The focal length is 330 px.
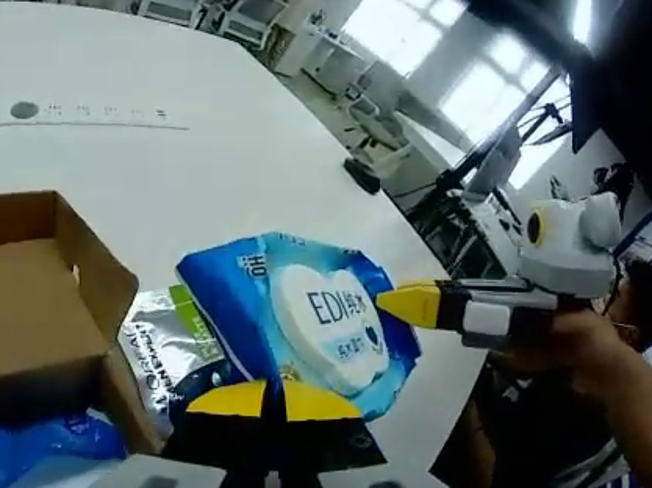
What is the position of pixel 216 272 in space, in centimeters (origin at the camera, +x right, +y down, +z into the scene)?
(-4.1, 1.1, 12.0)

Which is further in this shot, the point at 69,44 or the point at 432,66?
the point at 432,66

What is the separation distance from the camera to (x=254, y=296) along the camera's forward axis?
0.121 meters

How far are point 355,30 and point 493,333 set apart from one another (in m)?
5.266

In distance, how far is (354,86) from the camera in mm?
4108

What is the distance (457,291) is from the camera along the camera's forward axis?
21.1 cm

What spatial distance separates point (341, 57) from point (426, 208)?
13.310 ft

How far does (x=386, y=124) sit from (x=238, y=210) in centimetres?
270.8

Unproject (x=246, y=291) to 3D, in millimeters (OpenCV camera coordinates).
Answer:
(-29, 18, 120)

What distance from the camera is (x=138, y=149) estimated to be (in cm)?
34.9

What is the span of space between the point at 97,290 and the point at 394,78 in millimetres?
4632

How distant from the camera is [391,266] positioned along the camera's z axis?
553 mm

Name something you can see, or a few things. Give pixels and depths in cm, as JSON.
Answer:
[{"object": "silver-green packet", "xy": [160, 341], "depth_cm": 22.9}, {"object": "blue wipes pack", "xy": [300, 319], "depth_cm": 13.7}]

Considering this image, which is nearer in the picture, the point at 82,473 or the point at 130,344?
the point at 82,473

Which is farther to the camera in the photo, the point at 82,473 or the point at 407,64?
the point at 407,64

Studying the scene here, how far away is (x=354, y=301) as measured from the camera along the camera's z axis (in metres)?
0.203

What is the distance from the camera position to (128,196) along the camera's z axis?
0.298 metres

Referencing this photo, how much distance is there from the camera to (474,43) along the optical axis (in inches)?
141.41
